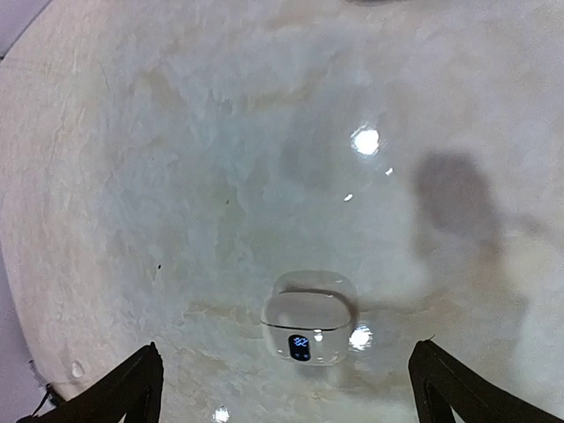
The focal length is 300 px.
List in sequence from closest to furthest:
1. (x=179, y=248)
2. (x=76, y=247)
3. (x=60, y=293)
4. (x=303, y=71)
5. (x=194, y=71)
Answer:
(x=303, y=71) → (x=194, y=71) → (x=179, y=248) → (x=76, y=247) → (x=60, y=293)

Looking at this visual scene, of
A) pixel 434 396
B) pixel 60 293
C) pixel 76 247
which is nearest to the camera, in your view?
pixel 434 396

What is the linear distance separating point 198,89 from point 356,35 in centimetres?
10.8

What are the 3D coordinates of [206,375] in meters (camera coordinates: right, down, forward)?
(-0.065, 0.140, 0.223)

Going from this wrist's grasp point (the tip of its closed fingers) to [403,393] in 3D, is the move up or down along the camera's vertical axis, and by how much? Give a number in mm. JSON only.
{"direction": "down", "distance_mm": 66}

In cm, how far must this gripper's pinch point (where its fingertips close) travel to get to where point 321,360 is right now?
7.6

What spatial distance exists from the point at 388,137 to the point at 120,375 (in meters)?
0.154

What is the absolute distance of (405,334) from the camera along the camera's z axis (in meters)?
0.156

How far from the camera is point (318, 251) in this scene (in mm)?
170

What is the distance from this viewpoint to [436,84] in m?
0.132

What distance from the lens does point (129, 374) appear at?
71mm

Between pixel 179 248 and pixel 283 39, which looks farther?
pixel 179 248

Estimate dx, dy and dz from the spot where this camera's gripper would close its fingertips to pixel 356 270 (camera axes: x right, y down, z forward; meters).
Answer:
(0.040, -0.019, 0.070)

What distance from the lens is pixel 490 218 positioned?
13.1 cm

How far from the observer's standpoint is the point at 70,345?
33.7cm

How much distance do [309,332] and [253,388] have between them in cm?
9.6

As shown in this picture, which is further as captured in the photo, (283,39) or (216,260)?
(216,260)

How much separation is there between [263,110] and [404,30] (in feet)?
0.310

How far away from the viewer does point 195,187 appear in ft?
0.649

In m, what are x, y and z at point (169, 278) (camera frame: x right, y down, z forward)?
(-0.089, 0.053, 0.220)

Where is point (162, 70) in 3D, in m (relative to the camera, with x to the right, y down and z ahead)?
(-0.091, -0.105, 0.198)

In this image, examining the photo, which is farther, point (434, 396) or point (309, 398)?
point (309, 398)

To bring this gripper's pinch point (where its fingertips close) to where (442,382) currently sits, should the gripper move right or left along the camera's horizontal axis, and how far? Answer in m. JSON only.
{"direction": "right", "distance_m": 0.046}

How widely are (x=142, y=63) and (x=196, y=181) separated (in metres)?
0.114

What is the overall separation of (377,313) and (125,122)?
23.5cm

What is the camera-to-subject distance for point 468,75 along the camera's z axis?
0.409ft

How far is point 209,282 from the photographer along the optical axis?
8.06 inches
